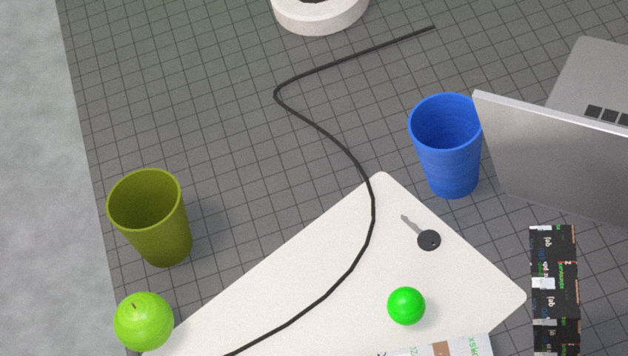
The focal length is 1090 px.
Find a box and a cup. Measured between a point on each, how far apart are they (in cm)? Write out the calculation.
Box: pixel (555, 291), depth ≈ 91.5 cm
Cup: pixel (146, 209), depth ≈ 122.1 cm
Offset in the image plane ≈ 39.5 cm
Depth offset = 122.1 - 91.5 = 30.6 cm
Straight-line distance = √(offset in the image plane² + depth offset²) = √(39.5² + 30.6²) = 50.0 cm
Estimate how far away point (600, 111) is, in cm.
121.7
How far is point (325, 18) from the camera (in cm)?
135.8
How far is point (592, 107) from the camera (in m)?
1.223
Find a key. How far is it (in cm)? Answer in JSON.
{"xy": [424, 236], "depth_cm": 117.2}
